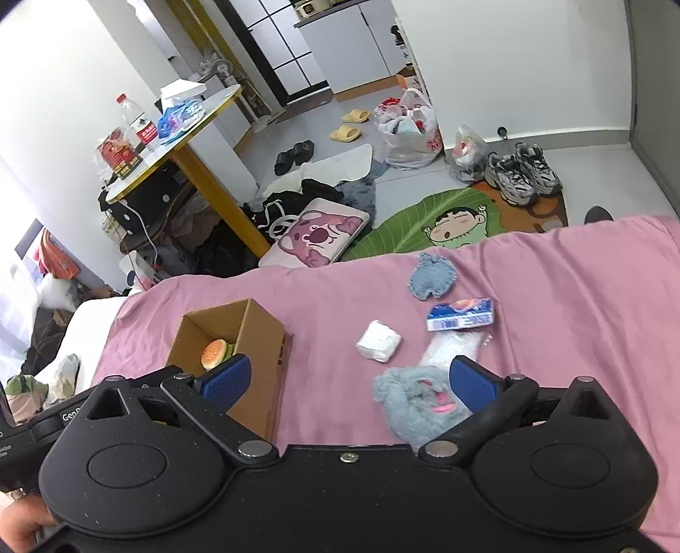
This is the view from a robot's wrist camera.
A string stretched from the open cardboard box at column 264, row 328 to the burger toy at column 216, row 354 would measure 11.5 centimetres.
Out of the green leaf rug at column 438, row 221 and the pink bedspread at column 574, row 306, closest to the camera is the pink bedspread.
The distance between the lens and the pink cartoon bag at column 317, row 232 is 115.2 centimetres.
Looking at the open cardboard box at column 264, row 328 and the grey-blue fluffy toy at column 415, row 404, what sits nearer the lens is the grey-blue fluffy toy.
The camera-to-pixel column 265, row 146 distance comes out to 226.3 centimetres.
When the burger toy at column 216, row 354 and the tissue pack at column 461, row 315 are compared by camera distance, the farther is the burger toy.
